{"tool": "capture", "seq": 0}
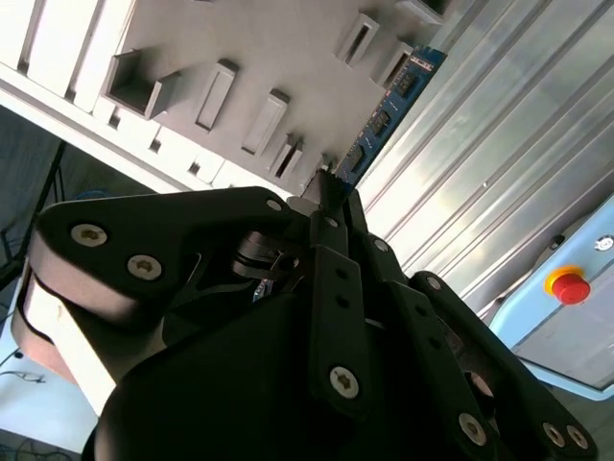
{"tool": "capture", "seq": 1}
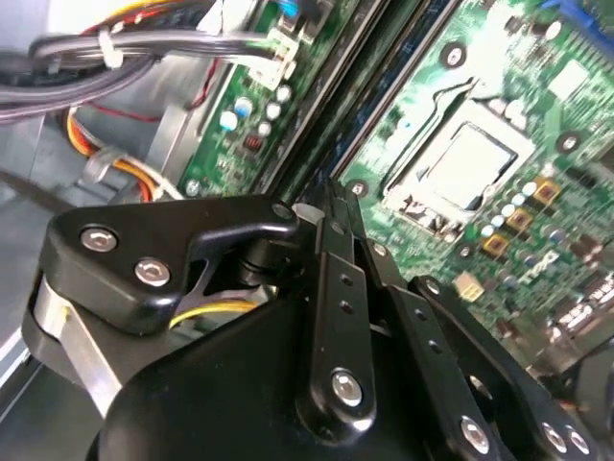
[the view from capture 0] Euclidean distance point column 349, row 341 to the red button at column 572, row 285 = 36 cm
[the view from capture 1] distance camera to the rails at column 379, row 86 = 17 cm
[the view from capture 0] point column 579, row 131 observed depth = 33 cm
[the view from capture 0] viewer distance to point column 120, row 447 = 5 cm
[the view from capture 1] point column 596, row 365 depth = 18 cm
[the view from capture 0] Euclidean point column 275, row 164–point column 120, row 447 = 28 cm
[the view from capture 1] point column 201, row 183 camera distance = 20 cm
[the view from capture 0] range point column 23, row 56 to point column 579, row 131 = 48 cm
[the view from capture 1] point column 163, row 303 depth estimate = 7 cm
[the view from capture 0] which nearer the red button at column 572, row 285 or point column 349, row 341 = point column 349, row 341
